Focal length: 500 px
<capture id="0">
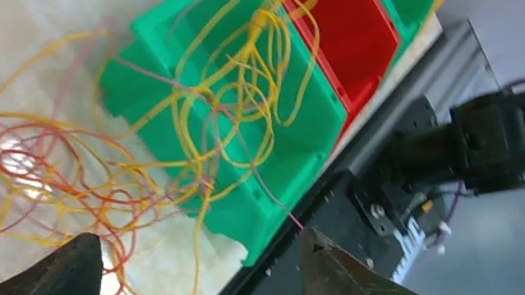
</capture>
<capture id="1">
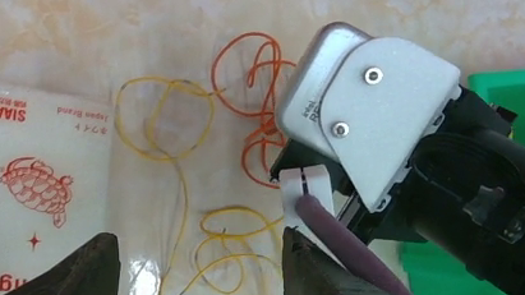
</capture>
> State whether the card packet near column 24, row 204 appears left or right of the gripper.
Left
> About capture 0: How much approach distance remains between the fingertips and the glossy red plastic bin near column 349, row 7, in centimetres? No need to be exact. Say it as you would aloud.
Thirty-two centimetres
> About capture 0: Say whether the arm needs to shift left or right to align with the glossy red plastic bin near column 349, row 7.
Right
